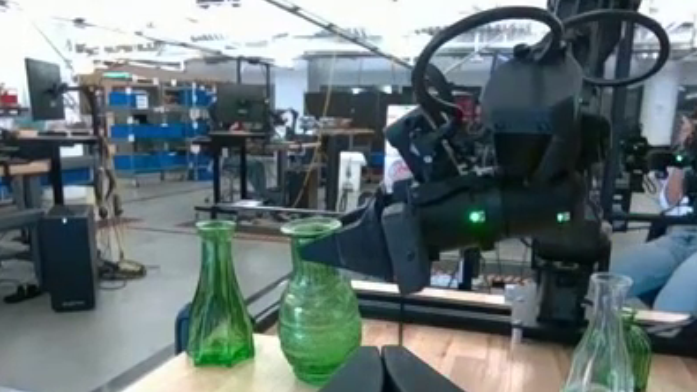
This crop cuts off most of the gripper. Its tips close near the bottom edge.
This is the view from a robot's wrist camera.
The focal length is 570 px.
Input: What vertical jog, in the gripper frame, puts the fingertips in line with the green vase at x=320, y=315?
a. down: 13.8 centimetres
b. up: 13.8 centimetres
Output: a
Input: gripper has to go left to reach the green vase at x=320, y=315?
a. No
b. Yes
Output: b
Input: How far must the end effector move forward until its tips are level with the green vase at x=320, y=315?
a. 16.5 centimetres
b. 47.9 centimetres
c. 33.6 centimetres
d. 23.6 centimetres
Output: c
